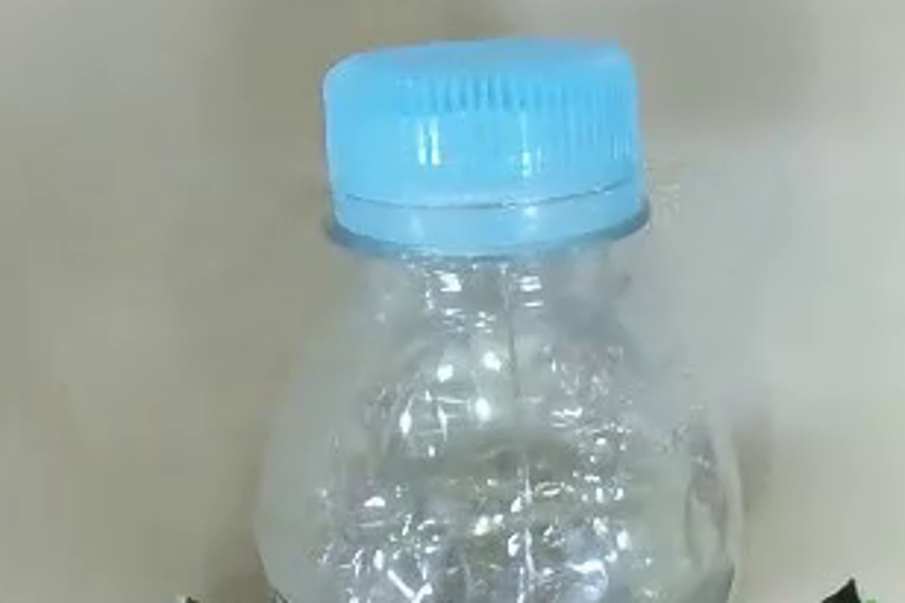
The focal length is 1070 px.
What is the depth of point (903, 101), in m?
0.136
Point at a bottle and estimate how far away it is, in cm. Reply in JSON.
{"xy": [498, 483], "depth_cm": 10.3}
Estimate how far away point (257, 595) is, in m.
0.152
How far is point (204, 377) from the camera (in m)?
0.138
